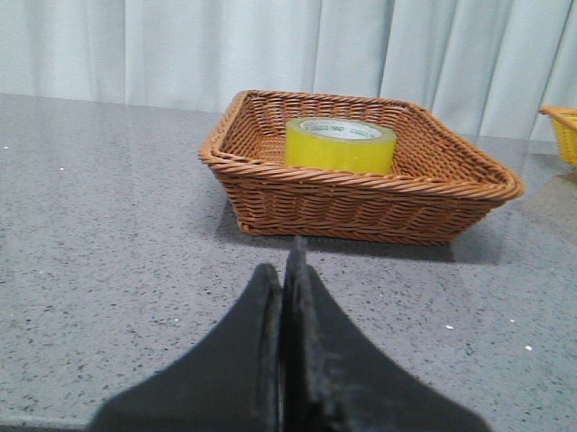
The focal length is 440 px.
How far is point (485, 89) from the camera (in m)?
0.78
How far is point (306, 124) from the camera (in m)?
0.47
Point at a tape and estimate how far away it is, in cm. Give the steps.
Pixel: (327, 143)
Endpoints: (286, 139), (393, 149)
Apparent size = √((393 − 286)² + (149 − 139)²) = 107 px
Physical size ≈ 10.3 cm
Depth = focal length × physical size ÷ apparent size = 440 × 10.3 ÷ 107 = 42.4 cm
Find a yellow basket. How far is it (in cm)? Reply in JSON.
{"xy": [563, 117], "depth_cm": 59.0}
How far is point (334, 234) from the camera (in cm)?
35.0
